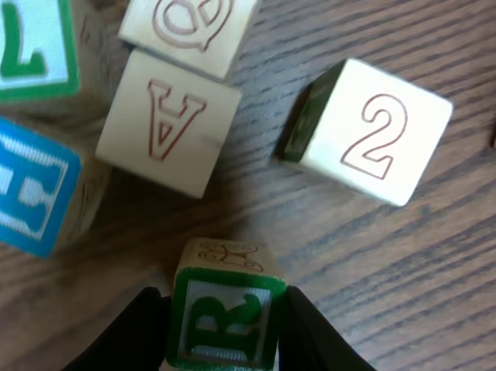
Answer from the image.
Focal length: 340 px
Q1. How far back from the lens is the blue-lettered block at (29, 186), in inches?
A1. 3.4 in.

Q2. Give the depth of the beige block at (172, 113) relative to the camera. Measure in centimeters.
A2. 8.5 cm.

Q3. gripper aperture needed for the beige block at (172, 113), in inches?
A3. 1.1 in.

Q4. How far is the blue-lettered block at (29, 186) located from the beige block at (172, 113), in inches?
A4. 1.7 in.

